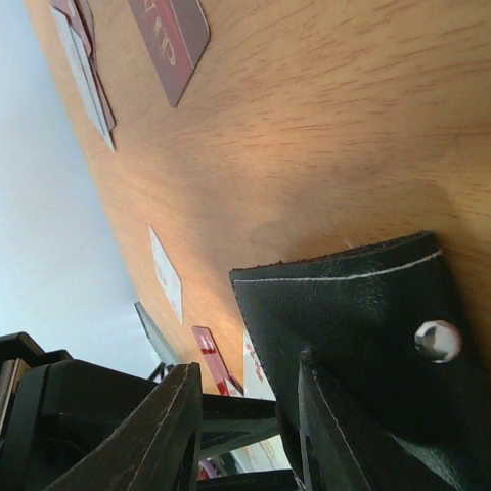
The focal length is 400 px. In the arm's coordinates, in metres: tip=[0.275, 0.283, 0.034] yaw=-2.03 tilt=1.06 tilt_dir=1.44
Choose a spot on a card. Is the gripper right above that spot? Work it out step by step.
Card: pixel (173, 26)
Going straight down, the gripper lands at: (299, 358)
Offset right in the image ≈ -0.092 m
Offset up in the image ≈ 0.055 m
Image right, in the arm's axes = (cos(yaw), sin(yaw)) = (cos(-2.03), sin(-2.03)) = (-0.443, -0.896)
Image up, in the arm's axes = (-sin(yaw), cos(yaw)) = (0.896, -0.443)
Move = offset right × image right + offset up × image up = -0.092 × (-0.443, -0.896) + 0.055 × (0.896, -0.443) = (0.090, 0.058) m
Goal = tip + move = (0.275, 0.283) + (0.090, 0.058) = (0.365, 0.341) m
Distance to move = √(0.090² + 0.058²) = 0.107 m
Lined up (within 0.02 m)? 0.107 ≥ 0.02, so no
